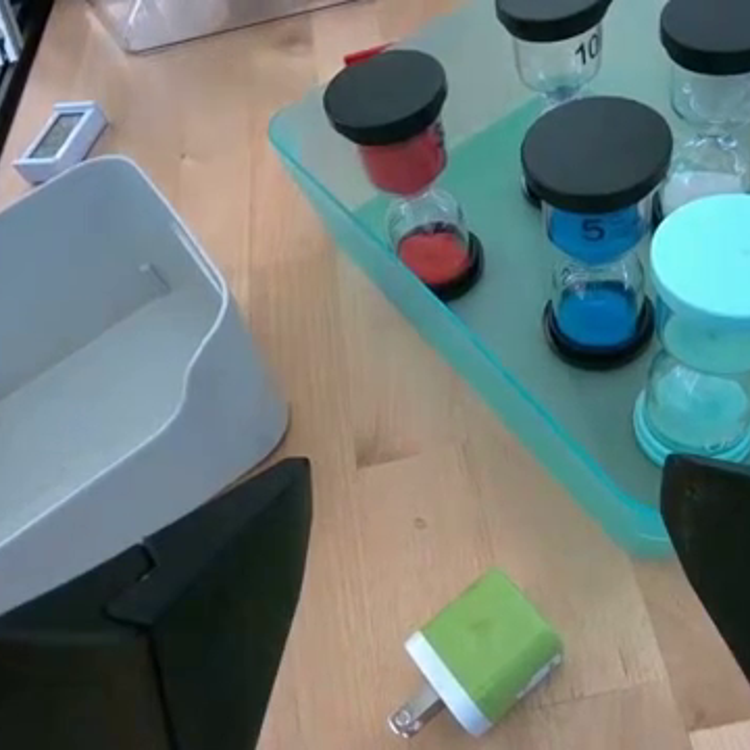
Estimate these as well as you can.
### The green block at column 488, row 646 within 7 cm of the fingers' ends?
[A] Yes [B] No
B

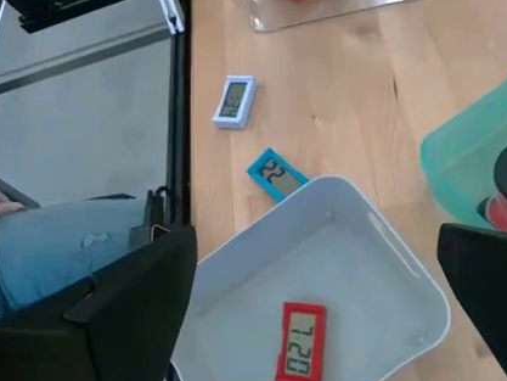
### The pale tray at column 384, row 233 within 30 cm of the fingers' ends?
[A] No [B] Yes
B

